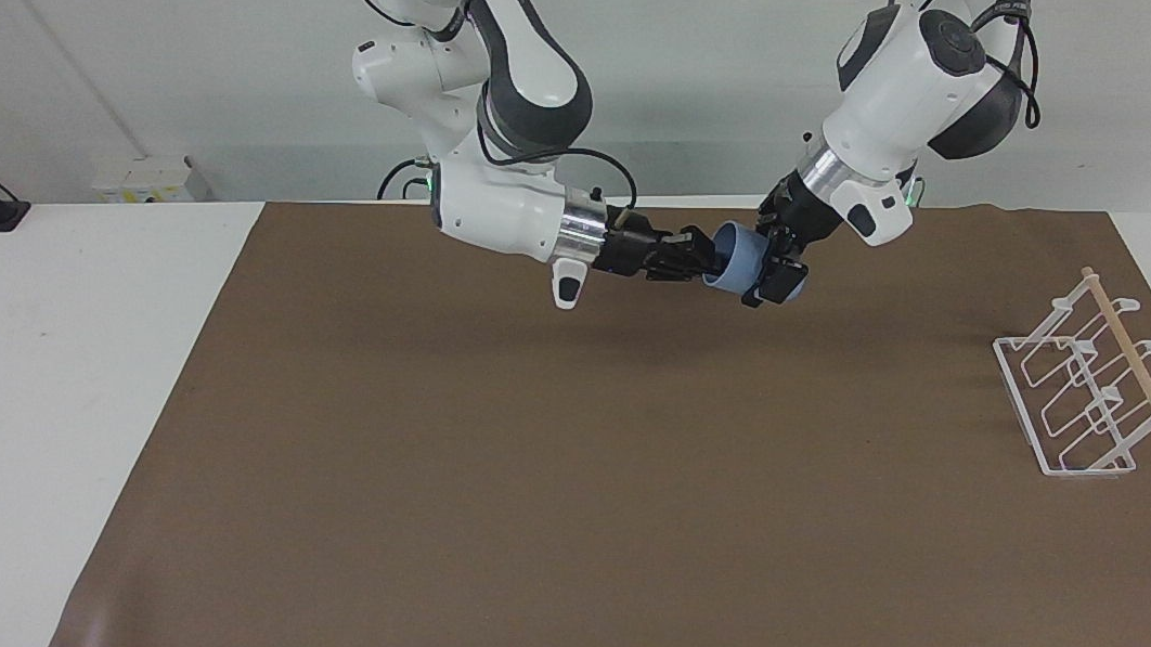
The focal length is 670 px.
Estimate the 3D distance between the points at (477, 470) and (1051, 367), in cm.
88.5
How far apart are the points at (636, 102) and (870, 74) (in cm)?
128.5
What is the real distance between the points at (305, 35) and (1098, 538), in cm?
188.7
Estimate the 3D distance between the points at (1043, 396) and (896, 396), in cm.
22.1
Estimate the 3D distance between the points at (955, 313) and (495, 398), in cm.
75.3
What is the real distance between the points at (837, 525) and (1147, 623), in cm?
38.8
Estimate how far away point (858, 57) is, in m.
0.621
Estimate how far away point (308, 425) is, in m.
0.966
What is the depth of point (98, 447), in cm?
93.8
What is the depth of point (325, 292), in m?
1.111
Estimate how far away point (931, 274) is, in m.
1.149
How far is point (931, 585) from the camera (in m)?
0.850
